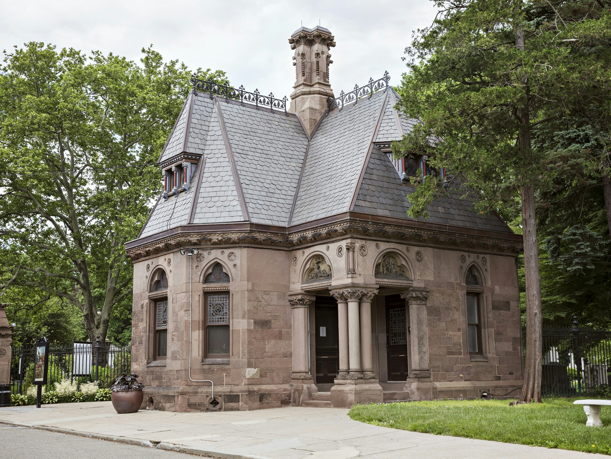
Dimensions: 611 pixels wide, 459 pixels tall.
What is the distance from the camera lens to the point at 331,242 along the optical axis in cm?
1909

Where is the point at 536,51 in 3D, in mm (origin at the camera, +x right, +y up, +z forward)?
(5555, 4274, 15738)

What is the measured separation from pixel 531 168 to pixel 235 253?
340 inches

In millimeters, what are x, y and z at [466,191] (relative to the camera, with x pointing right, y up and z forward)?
(5504, 1299, 22348)

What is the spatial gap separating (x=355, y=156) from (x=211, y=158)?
4.74 m

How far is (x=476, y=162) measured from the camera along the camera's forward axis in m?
16.3

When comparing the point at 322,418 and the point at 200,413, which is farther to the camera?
the point at 200,413

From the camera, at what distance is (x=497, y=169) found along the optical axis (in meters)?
17.9

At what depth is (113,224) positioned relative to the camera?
30931 millimetres

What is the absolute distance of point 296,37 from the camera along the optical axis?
84.4ft

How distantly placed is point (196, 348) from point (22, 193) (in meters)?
17.1

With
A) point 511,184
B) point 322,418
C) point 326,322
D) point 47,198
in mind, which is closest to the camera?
point 322,418

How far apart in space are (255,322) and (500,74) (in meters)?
9.61

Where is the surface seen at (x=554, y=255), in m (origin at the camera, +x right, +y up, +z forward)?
(8.88, -0.94, 23.35)

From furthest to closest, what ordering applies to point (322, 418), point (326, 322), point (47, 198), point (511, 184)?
point (47, 198)
point (326, 322)
point (511, 184)
point (322, 418)

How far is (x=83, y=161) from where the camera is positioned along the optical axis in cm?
3421

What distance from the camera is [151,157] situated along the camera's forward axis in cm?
3228

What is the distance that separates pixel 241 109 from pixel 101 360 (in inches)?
458

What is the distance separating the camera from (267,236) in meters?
19.8

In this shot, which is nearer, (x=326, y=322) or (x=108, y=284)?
(x=326, y=322)

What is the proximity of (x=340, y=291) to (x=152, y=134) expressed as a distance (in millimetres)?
18221

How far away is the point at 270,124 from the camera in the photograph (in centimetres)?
2411

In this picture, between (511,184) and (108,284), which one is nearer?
(511,184)
